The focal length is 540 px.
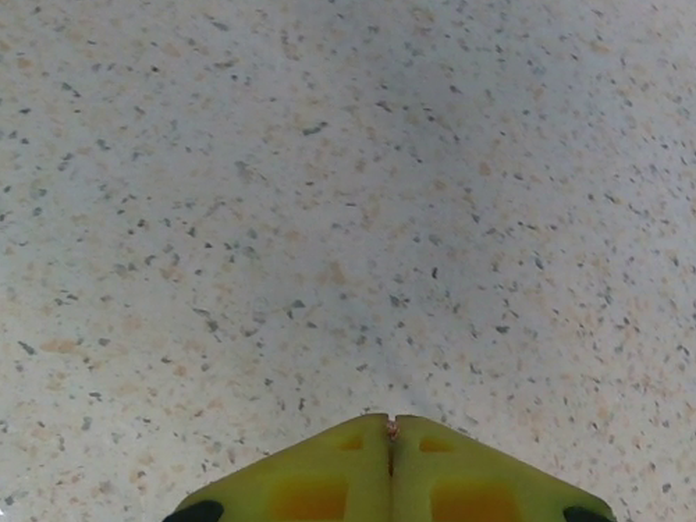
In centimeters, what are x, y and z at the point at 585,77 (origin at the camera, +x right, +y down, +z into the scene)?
(8.6, -6.7, 18.9)

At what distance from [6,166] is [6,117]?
0.014 meters

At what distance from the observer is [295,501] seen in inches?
2.86

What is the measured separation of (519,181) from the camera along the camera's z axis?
0.587 feet

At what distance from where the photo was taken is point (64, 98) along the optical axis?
15.5 cm

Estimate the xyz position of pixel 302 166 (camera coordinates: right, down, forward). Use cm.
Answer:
(-1.3, -2.9, 16.5)

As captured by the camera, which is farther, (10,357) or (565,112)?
(565,112)

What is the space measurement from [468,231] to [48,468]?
0.440ft

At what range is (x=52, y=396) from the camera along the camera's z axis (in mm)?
145

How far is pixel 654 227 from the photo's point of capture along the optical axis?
18.7 centimetres

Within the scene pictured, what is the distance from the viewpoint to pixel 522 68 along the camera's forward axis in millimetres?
185

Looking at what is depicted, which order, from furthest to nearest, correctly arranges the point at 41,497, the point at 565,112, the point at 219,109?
1. the point at 565,112
2. the point at 219,109
3. the point at 41,497

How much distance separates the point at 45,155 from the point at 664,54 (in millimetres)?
215

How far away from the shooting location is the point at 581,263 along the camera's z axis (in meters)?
0.179

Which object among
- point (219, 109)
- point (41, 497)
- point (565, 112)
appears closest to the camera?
point (41, 497)

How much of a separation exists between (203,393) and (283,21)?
0.376ft

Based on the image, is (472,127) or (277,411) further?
(472,127)

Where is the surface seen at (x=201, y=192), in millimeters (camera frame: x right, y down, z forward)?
(-42, -20, 159)

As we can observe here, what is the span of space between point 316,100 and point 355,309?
0.216 feet

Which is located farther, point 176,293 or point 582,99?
point 582,99

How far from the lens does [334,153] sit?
0.168 metres

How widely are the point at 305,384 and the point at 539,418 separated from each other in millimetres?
75

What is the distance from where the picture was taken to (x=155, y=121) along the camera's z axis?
0.520 feet
